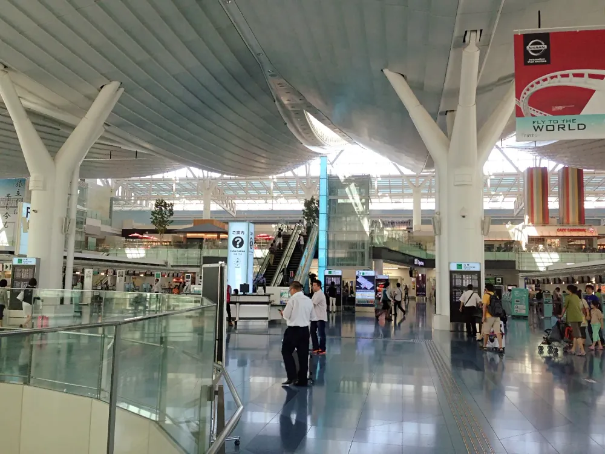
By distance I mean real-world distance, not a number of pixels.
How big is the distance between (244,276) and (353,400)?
46.3 ft

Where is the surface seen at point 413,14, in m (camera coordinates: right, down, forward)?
(2.37, -4.53, 10.90)

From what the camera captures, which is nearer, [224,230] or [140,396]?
[140,396]

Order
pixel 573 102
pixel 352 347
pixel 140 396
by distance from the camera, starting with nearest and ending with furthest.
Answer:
pixel 140 396
pixel 573 102
pixel 352 347

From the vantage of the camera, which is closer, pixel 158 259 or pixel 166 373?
pixel 166 373

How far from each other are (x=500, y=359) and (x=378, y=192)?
5653cm

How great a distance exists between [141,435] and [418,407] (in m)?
3.85

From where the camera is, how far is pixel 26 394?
2.60m

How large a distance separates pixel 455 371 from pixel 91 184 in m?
47.2

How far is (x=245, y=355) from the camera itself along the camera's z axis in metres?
9.36

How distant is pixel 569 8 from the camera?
11.2 m

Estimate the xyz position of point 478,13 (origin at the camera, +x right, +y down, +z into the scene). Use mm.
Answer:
(3589, -4355, 10438)

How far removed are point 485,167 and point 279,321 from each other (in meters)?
46.1

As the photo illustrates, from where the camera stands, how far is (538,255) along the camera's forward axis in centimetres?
3216

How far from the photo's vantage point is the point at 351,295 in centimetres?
2939

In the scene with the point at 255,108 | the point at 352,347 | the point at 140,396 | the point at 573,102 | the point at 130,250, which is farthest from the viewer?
the point at 130,250

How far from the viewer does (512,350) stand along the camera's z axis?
10.6 metres

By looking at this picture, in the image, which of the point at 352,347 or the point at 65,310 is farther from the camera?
the point at 352,347

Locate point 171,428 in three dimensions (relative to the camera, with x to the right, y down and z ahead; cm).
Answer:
(-78, 120, 305)

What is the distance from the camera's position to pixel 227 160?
29.5 meters

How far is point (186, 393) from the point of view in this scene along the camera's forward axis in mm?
3369

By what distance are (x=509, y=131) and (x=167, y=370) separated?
2155 cm

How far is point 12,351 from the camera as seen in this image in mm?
2285
